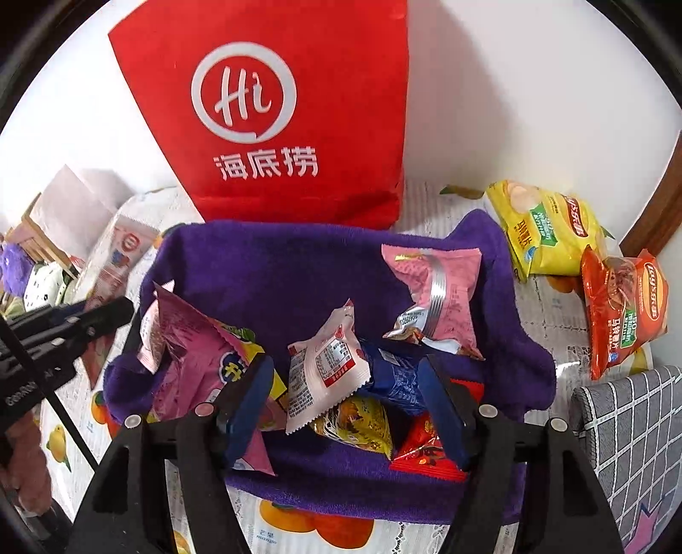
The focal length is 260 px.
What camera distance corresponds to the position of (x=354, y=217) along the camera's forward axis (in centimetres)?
23.2

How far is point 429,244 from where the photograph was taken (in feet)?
0.674

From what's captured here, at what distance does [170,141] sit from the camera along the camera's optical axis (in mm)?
169

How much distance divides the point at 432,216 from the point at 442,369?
0.217 metres

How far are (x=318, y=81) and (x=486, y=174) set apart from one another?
9.86 inches

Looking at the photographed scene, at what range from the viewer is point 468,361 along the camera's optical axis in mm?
179

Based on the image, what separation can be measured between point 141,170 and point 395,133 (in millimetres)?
448

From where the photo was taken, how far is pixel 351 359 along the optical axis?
0.135 meters

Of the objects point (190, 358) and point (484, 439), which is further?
point (190, 358)

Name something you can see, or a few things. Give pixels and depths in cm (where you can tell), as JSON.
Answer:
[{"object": "grey checked cloth", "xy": [630, 426]}, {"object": "yellow candy", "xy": [359, 421], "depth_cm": 12.3}, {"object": "stick", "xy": [123, 255], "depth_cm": 12.3}, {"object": "red paper bag", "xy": [289, 106], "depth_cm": 14.2}, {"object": "towel", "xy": [276, 273], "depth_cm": 23.3}]

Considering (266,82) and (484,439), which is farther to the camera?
(266,82)

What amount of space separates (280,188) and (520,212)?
0.744 ft

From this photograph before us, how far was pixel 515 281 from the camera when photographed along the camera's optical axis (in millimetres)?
223

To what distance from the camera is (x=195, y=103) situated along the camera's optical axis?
0.445ft

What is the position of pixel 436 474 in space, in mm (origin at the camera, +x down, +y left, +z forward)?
(126, -62, 140)

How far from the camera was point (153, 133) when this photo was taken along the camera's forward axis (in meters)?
0.159

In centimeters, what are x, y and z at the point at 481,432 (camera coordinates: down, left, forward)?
(4.5, -4.3, 6.6)
